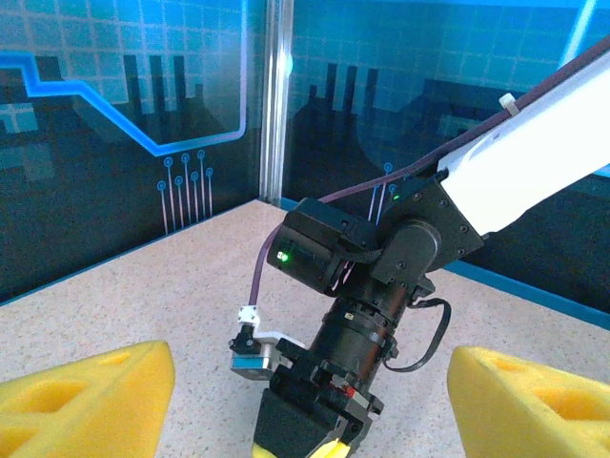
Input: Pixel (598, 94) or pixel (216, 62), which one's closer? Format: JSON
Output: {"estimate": "pixel (598, 94)"}
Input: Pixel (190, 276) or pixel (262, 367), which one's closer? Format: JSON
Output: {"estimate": "pixel (262, 367)"}
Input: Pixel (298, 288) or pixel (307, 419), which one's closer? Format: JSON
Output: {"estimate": "pixel (307, 419)"}
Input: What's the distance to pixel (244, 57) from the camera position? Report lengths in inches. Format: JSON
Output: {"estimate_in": 27.9}
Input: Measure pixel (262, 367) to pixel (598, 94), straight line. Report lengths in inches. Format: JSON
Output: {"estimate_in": 11.5}
